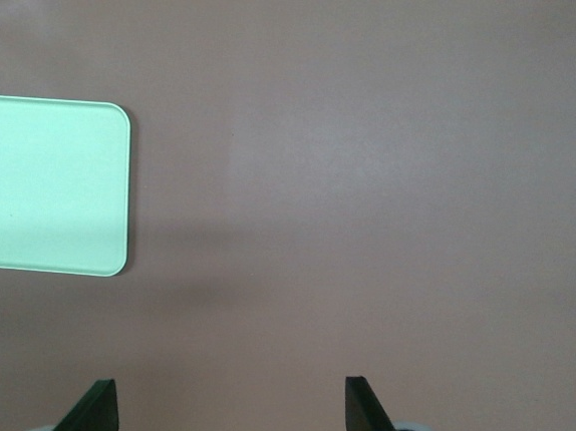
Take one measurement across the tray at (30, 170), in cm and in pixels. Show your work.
Actual size ≈ 26.9 cm
Edges: (23, 269), (35, 98)
Apparent size = √((35 − 23)² + (269 − 98)²) = 171 px
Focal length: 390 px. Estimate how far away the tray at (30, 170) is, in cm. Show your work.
Distance from the camera = focal length × actual size ÷ apparent size = 390 × 26.9 ÷ 171 = 61.4 cm
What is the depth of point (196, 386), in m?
0.644
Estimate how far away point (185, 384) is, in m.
0.644
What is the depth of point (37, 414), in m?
0.664
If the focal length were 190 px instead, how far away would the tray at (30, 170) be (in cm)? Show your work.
Distance from the camera = focal length × actual size ÷ apparent size = 190 × 26.9 ÷ 171 = 29.9 cm
